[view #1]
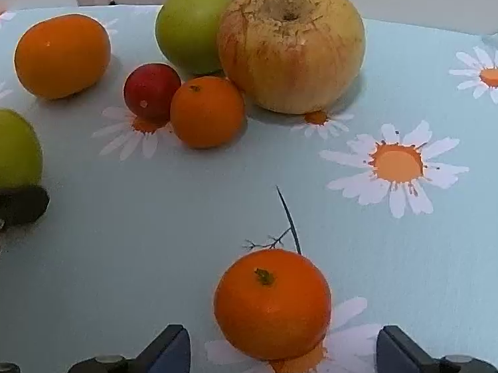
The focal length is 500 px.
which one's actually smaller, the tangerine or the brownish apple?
The tangerine.
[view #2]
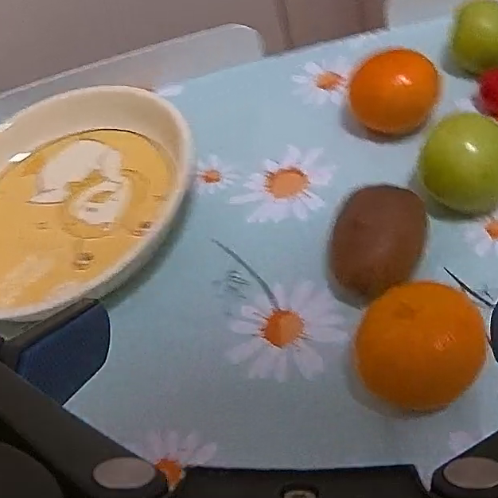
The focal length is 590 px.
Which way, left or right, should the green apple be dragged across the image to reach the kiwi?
Left.
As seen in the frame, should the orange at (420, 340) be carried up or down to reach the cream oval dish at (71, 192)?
Up.
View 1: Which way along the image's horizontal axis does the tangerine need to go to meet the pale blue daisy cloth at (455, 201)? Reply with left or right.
Right.
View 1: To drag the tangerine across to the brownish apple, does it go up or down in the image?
Up.
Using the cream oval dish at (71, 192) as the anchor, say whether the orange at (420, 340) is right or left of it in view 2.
Right.
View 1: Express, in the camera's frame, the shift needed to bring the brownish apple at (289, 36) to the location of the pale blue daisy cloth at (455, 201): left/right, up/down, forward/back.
Right: 74 mm / down: 74 mm / back: 1 mm.
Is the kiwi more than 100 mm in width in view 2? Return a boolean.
False
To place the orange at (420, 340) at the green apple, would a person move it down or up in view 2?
Up.
